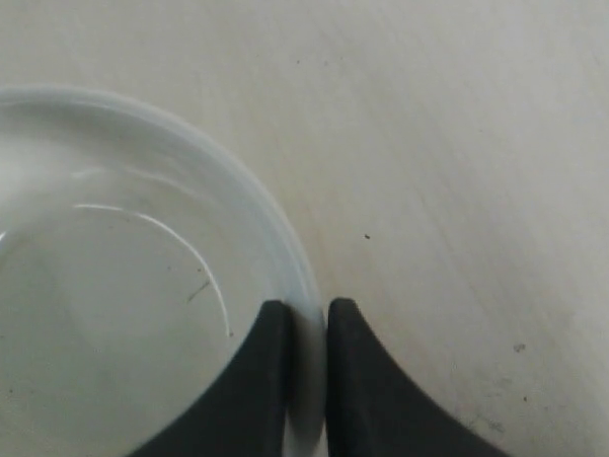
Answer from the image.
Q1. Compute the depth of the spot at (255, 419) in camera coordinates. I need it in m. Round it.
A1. About 0.07 metres.

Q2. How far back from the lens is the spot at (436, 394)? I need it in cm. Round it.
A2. Somewhere near 17 centimetres.

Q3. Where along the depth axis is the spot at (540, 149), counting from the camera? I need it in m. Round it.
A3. The depth is 0.18 metres.

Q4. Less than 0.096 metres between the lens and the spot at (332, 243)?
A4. nope

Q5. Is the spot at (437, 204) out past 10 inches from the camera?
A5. nope

